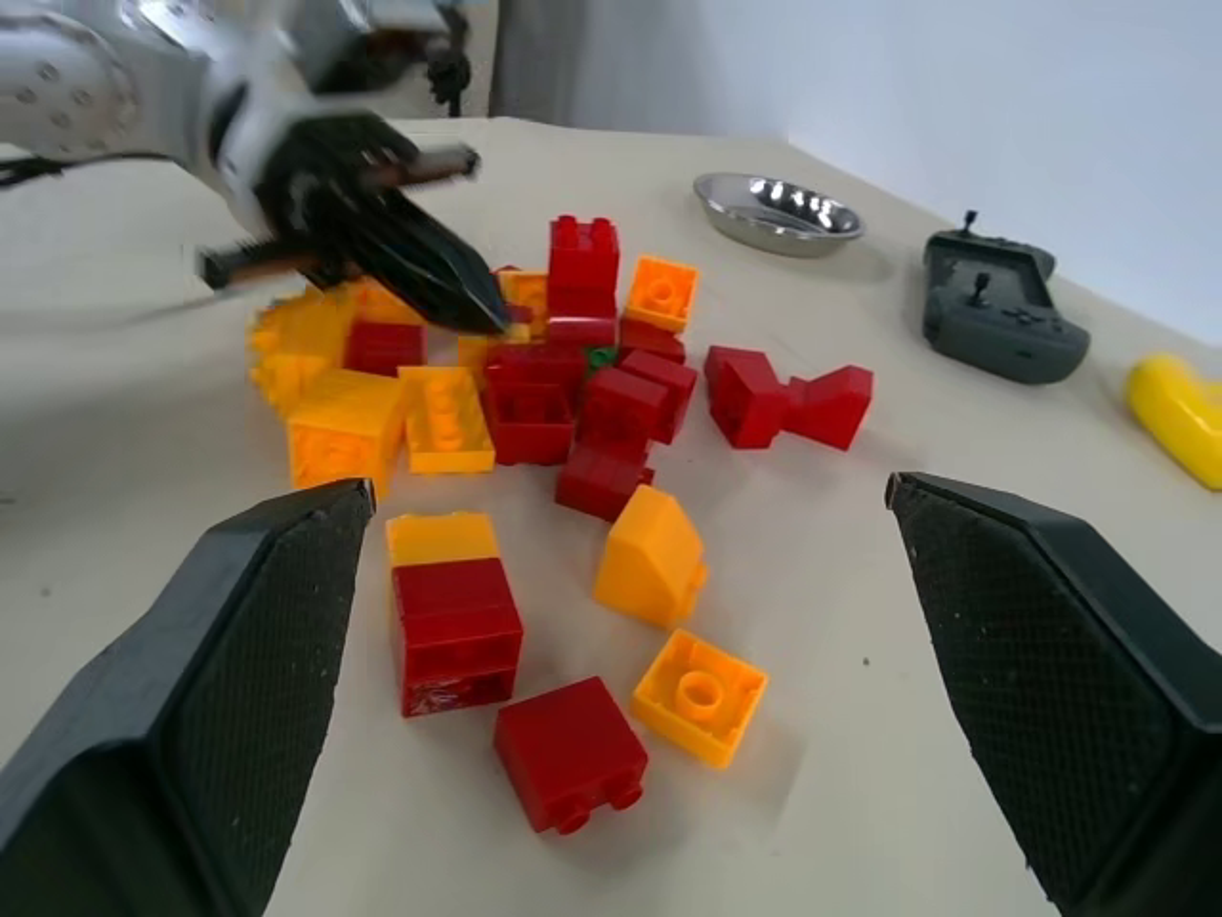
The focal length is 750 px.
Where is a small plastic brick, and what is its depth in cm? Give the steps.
Pixel: (575, 759)
Opposite edges: (510, 782), (631, 728)
Span in pixels = √((631 − 510)² + (782 − 728)²) = 133 px
Actual span ≈ 3.4 cm
Distance from the camera = focal length × actual span / span in pixels = 750 × 3.4 / 133 = 19.2 cm
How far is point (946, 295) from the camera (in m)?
0.473
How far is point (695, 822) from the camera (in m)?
0.196
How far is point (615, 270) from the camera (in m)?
0.333
